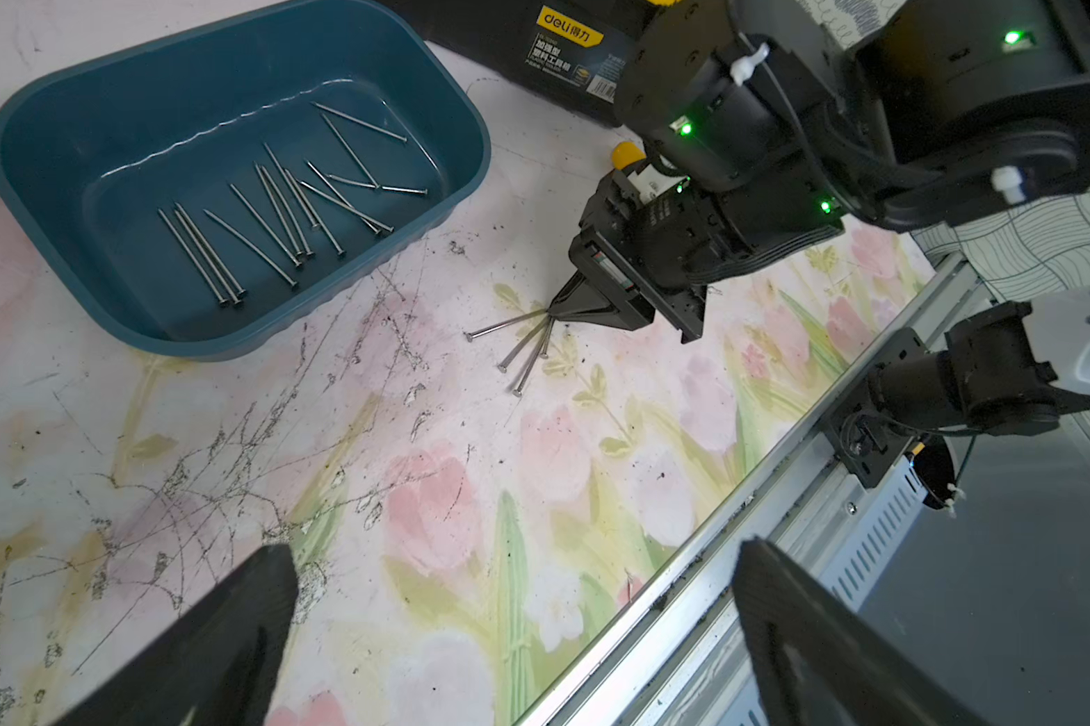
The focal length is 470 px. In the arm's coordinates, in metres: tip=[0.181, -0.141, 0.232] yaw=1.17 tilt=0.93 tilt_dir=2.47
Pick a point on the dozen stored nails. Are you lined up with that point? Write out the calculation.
Dozen stored nails: pixel (281, 210)
Going straight down, the gripper lands at: (396, 542)
Gap right in the picture ≈ -0.097 m
Gap up in the picture ≈ 0.195 m
Picture right, in the arm's axes = (cos(yaw), sin(yaw)) = (cos(1.17), sin(1.17)) = (0.390, 0.921)
Picture up, in the arm's axes = (-sin(yaw), cos(yaw)) = (-0.921, 0.390)
Move = gap right · picture right + gap up · picture up = -0.097 · (0.390, 0.921) + 0.195 · (-0.921, 0.390) = (-0.217, -0.013) m
New position = tip + move = (0.181, -0.141) + (-0.217, -0.013) = (-0.036, -0.154) m
Length of the move = √((-0.217)² + (-0.013)²) = 0.217 m
Lined up (within 0.02 m)? 0.217 ≥ 0.02, so no
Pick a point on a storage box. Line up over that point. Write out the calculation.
Storage box: pixel (72, 138)
Going straight down, the gripper lands at: (396, 542)
Gap right in the picture ≈ -0.199 m
Gap up in the picture ≈ 0.193 m
Picture right, in the arm's axes = (cos(yaw), sin(yaw)) = (cos(1.17), sin(1.17)) = (0.390, 0.921)
Picture up, in the arm's axes = (-sin(yaw), cos(yaw)) = (-0.921, 0.390)
Move = gap right · picture right + gap up · picture up = -0.199 · (0.390, 0.921) + 0.193 · (-0.921, 0.390) = (-0.255, -0.108) m
New position = tip + move = (0.181, -0.141) + (-0.255, -0.108) = (-0.074, -0.249) m
Length of the move = √((-0.255)² + (-0.108)²) = 0.277 m
Lined up before the move (within 0.02 m)? 0.277 ≥ 0.02, so no
